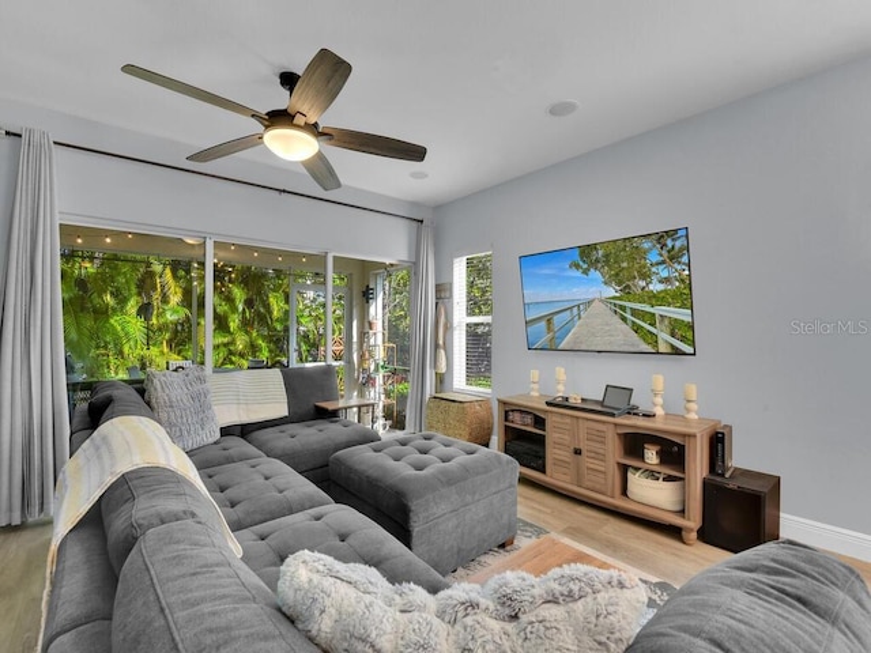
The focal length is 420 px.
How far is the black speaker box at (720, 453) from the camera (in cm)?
244.5
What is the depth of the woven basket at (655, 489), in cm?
257.0
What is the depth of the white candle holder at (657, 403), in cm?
278.9
